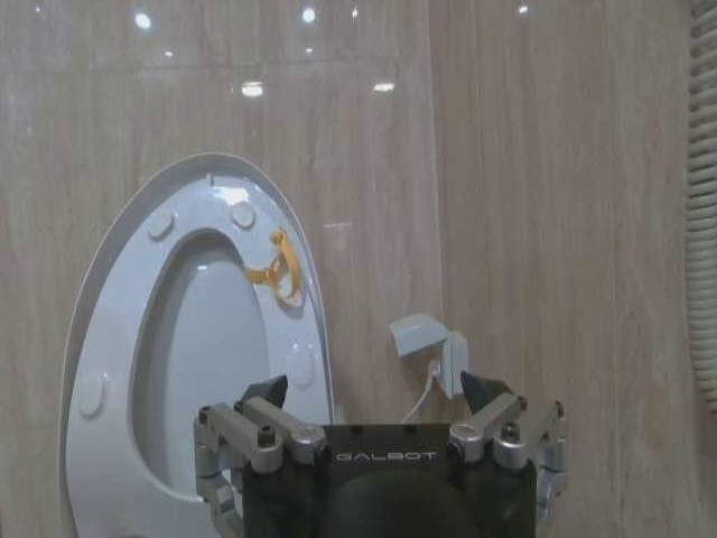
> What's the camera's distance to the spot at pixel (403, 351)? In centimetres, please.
Maybe 76.3 centimetres.
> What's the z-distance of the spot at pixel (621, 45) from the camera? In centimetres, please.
Its depth is about 35.3 centimetres.
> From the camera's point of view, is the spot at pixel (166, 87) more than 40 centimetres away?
yes
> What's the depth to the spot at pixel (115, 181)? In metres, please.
I'd say 0.811 metres.
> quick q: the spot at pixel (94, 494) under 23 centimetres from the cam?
no
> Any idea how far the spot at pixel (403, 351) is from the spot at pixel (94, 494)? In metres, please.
Estimated: 0.538 metres.
